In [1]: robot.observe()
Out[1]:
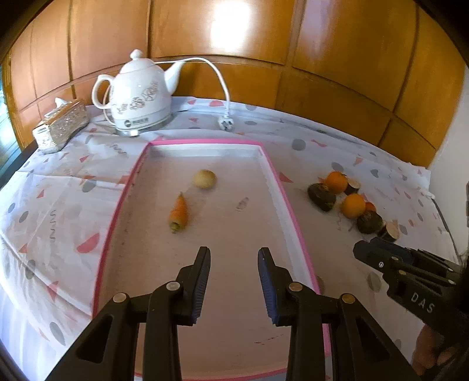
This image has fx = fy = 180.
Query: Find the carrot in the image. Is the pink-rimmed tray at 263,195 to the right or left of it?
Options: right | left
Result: right
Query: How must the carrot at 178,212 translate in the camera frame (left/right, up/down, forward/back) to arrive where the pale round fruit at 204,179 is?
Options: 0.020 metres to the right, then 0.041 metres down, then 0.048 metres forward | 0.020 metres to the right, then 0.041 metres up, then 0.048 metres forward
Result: 0.020 metres to the right, then 0.041 metres up, then 0.048 metres forward
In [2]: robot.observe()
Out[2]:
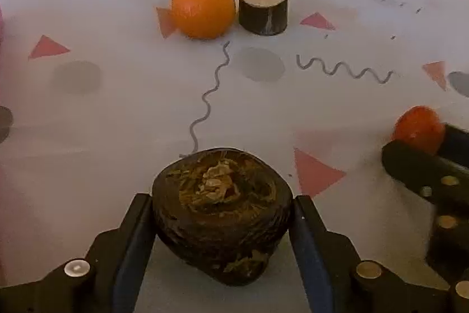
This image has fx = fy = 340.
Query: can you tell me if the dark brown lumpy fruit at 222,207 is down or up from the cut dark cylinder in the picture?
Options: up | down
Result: down
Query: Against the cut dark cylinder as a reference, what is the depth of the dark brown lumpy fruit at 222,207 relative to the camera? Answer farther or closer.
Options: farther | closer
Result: closer
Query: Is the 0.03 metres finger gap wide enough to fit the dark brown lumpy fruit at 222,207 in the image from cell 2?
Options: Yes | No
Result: No
